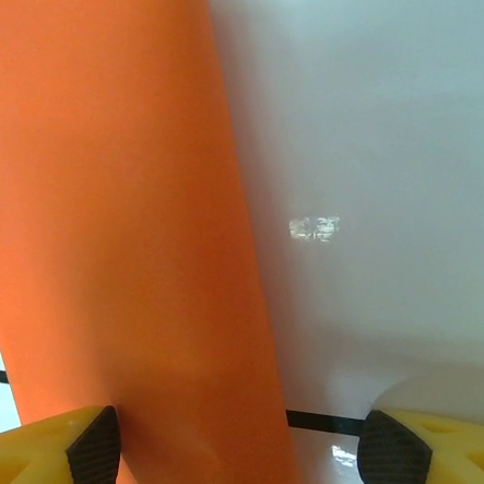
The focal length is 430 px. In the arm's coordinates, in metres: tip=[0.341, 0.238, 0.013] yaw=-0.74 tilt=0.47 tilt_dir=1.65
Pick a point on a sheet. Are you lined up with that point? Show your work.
Sheet: at (107, 219)
Where the gripper would land: (247, 426)
Gap right in the image ≈ -0.025 m
Gap up in the image ≈ 0.045 m
Image right, in the arm's axes = (cos(yaw), sin(yaw)) = (cos(-0.74), sin(-0.74)) = (0.738, -0.674)
Image up, in the arm's axes = (-sin(yaw), cos(yaw)) = (0.674, 0.738)
Move = gap right · image right + gap up · image up = -0.025 · (0.738, -0.674) + 0.045 · (0.674, 0.738) = (0.012, 0.050) m
New position = tip + move = (0.341, 0.238) + (0.012, 0.050) = (0.353, 0.288) m
Distance to move = √(0.012² + 0.050²) = 0.051 m
Lined up (within 0.02 m)? 0.051 ≥ 0.02, so no
